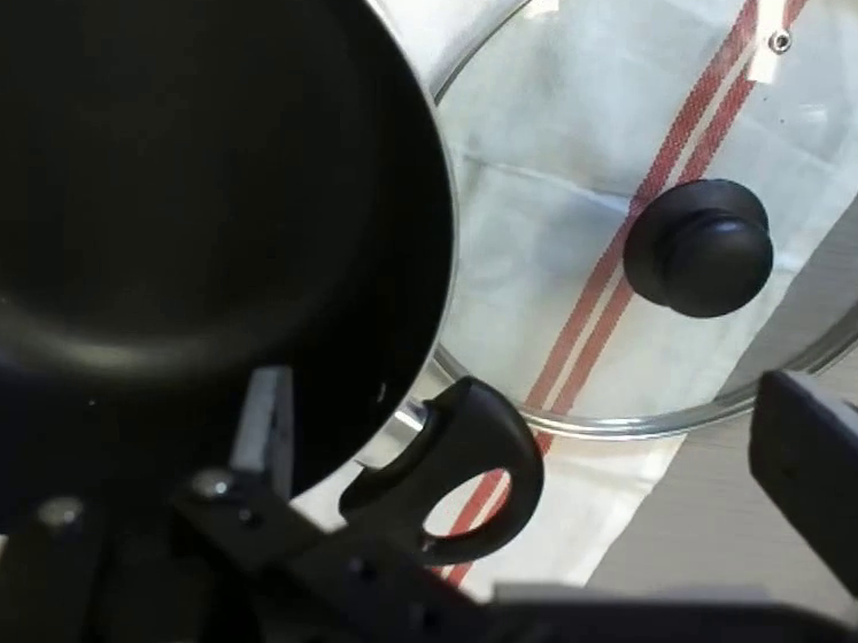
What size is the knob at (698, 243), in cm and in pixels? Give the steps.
Physical span: about 5.7 cm
Opposite edges: (698, 179), (698, 318)
Span in pixels = 318 - 179 = 139 px
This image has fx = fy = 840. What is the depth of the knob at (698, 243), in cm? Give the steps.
Distance = focal length * physical span / span in pixels = 840 * 5.7 / 139 = 34.4 cm
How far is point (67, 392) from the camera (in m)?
0.39
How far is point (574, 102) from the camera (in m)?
0.35
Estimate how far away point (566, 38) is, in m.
0.34
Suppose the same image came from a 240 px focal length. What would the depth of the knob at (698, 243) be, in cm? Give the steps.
Distance = focal length * physical span / span in pixels = 240 * 5.7 / 139 = 9.8 cm
